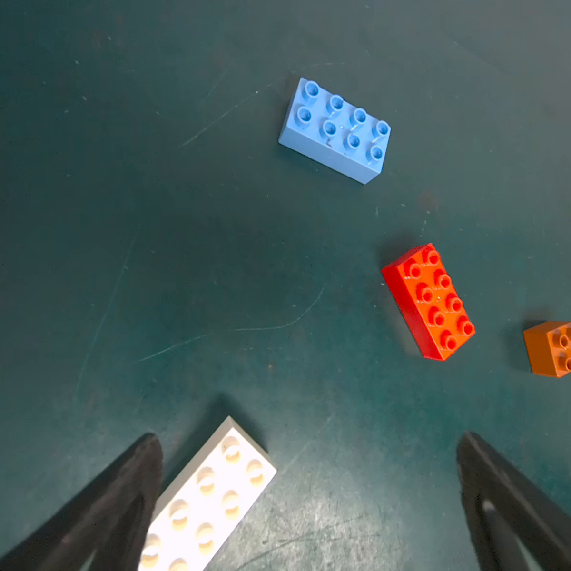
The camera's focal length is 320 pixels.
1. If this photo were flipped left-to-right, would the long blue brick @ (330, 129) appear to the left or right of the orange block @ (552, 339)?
Right
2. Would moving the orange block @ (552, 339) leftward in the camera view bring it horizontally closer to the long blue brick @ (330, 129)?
Yes
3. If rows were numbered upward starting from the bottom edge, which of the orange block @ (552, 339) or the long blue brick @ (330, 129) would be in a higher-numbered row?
The long blue brick
